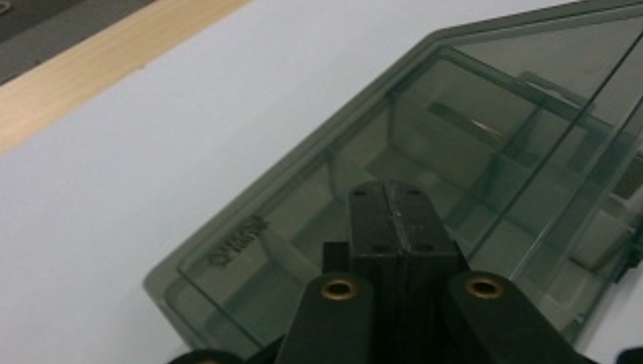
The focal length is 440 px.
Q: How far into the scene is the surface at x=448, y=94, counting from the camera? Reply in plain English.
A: The z-distance from the camera to the surface at x=448, y=94 is 0.238m.
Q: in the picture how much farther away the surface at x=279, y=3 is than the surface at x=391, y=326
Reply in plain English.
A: Along the optical axis, the surface at x=279, y=3 is offset behind the surface at x=391, y=326 by 0.272m.
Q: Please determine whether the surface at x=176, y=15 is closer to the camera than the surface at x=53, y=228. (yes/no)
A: no
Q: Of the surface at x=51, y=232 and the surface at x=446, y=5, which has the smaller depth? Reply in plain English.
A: Of the surface at x=51, y=232 and the surface at x=446, y=5, the shallower in depth is the surface at x=51, y=232.
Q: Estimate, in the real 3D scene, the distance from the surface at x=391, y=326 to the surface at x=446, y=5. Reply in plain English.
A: In the real scene, the surface at x=391, y=326 and the surface at x=446, y=5 are separated by 0.316m, point to point.
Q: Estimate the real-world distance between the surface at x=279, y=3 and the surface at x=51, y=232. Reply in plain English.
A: distance from the surface at x=279, y=3 to the surface at x=51, y=232 is roughly 0.231m
